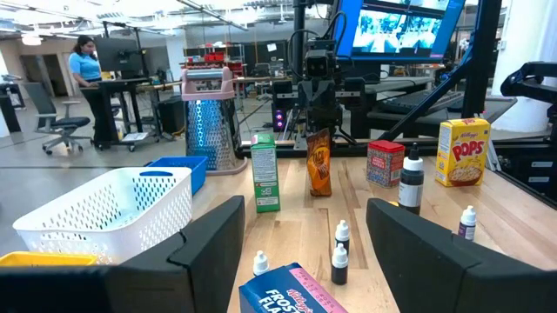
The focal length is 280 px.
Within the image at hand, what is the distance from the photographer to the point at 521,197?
19.00 inches

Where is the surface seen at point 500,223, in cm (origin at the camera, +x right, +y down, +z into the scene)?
(33.0, 9.7, 41.8)

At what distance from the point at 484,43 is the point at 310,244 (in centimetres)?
60.7

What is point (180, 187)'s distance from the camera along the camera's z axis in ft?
1.416

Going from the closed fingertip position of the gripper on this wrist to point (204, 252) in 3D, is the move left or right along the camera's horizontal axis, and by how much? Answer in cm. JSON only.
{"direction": "left", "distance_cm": 2.8}

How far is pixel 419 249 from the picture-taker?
0.072m

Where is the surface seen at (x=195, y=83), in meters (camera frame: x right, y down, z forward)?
(-0.196, -0.175, 0.645)

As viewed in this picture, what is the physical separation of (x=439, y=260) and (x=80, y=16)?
4825 millimetres

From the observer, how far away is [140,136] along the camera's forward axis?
3255 millimetres

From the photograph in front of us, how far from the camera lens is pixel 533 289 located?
0.144 ft

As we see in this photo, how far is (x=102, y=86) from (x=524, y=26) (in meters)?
4.181

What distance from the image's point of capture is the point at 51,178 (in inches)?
92.57

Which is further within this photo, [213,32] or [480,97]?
[213,32]

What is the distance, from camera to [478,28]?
2.022 feet

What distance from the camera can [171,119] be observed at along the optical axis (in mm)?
3536

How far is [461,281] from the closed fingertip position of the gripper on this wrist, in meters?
0.058

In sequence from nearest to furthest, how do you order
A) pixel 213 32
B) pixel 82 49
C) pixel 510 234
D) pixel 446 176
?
1. pixel 510 234
2. pixel 446 176
3. pixel 82 49
4. pixel 213 32

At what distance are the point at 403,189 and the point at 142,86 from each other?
369.8 cm

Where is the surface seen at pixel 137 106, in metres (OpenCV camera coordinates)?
(-1.818, -0.672, 3.564)

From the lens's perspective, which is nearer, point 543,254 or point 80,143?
point 543,254

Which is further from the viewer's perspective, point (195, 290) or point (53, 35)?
point (53, 35)

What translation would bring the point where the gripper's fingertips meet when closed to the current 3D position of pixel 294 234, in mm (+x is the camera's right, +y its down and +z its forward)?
(10, 91, 304)

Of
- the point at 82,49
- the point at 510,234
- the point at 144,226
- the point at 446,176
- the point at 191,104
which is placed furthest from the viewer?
the point at 82,49

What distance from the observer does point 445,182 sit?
55.2 cm

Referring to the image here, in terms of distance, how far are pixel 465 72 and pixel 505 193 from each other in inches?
12.46

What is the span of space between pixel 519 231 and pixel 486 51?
1.425 feet

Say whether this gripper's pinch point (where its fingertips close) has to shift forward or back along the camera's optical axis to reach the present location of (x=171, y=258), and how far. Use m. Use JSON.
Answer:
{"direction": "back", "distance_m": 0.048}
